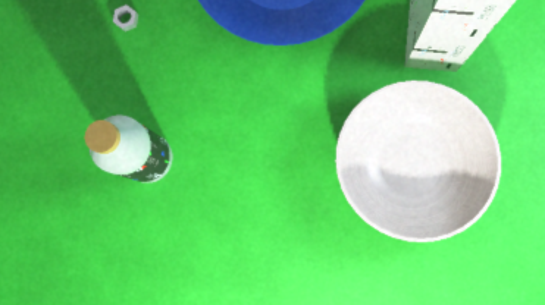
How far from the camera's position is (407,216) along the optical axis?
0.768 meters

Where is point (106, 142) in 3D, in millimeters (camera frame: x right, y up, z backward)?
(-151, 9, -630)

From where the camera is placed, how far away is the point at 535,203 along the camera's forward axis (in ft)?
2.541

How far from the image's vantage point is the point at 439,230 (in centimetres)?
73.9

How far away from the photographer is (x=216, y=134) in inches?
31.76

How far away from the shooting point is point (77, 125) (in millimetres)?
819

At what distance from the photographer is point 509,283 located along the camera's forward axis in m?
0.767

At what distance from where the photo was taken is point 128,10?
2.682 feet

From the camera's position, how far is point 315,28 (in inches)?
31.36

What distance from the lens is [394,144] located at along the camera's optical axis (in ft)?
2.585
